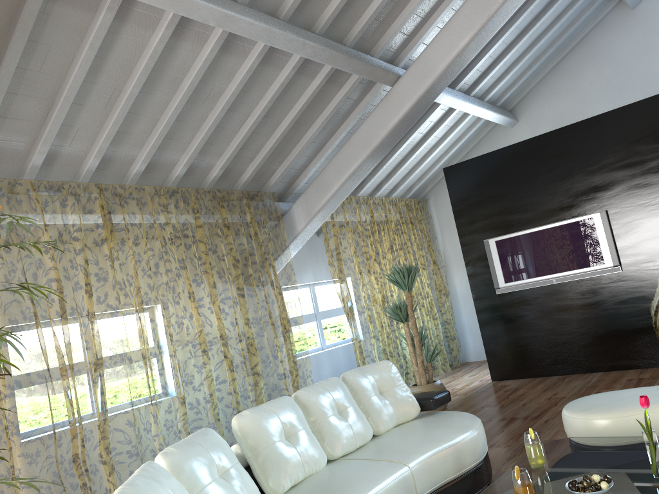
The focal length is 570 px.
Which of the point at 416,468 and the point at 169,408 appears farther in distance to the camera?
the point at 169,408

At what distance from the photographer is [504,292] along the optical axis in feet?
21.5

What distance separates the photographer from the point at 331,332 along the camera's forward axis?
802cm

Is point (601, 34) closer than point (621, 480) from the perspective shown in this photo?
No

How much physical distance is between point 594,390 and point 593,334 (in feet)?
2.96

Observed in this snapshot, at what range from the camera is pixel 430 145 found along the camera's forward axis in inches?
305

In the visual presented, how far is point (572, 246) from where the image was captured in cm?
602

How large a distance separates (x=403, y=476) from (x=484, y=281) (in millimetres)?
4173

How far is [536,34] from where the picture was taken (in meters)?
6.81

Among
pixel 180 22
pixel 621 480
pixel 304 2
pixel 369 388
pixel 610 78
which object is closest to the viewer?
pixel 621 480

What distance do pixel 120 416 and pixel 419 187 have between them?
577cm

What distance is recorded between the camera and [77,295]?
29.9 ft

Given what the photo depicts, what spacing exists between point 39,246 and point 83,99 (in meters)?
6.02

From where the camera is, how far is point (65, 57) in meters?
3.67

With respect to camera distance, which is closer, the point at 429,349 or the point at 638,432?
the point at 638,432

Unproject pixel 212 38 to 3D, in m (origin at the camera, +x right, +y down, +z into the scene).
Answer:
(-0.85, -1.52, 4.15)

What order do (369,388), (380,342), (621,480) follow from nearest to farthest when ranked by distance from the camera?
(621,480) < (369,388) < (380,342)

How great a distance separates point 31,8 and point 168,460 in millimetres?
2603

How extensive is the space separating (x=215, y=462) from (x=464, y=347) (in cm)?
670

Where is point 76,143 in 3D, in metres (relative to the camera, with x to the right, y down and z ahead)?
(-1.91, -0.78, 4.29)

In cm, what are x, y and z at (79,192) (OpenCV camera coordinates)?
(-407, -89, 930)

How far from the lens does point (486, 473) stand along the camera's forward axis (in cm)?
335

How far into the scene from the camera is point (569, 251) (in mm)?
6041
